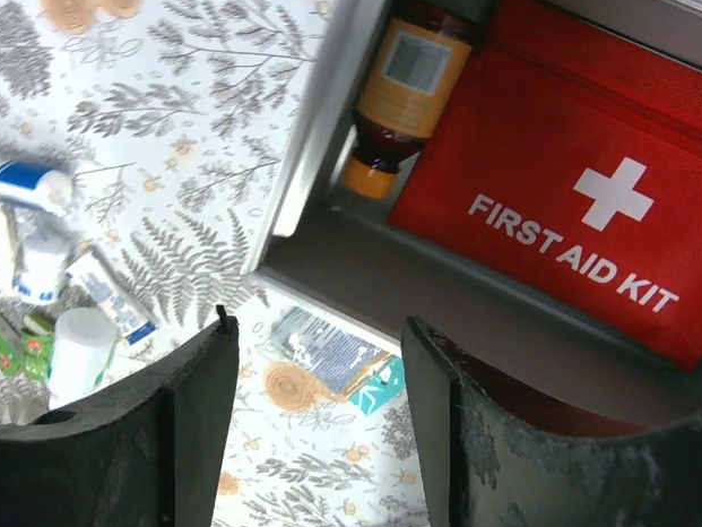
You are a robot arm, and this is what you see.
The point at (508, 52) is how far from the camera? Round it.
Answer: About 0.25 m.
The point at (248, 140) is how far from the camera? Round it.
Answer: About 0.32 m.
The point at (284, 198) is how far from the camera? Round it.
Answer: About 0.20 m.
